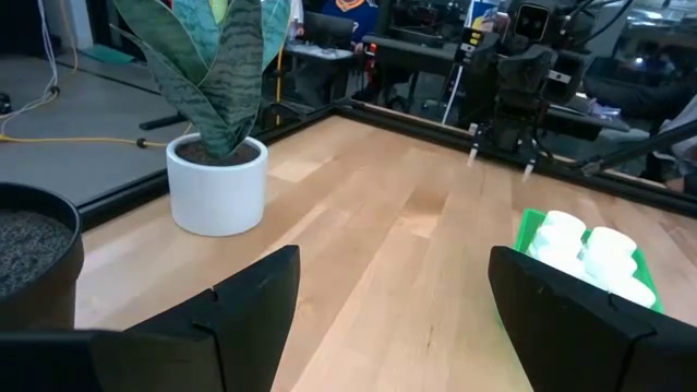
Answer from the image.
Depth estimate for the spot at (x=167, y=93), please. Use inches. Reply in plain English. The spot at (x=167, y=93) is at a depth of 11.6 in.
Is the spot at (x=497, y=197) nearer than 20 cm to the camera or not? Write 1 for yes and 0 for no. 0
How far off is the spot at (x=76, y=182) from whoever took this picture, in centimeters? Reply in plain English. The spot at (x=76, y=182) appears at a camera distance of 199.7 cm.
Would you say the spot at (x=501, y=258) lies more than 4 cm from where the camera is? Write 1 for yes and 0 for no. 1
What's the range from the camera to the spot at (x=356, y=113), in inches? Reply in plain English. The spot at (x=356, y=113) has a depth from the camera of 31.2 in.
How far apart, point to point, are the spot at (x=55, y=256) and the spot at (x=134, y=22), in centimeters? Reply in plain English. Between the spot at (x=55, y=256) and the spot at (x=134, y=22), the distance is 17.2 cm.
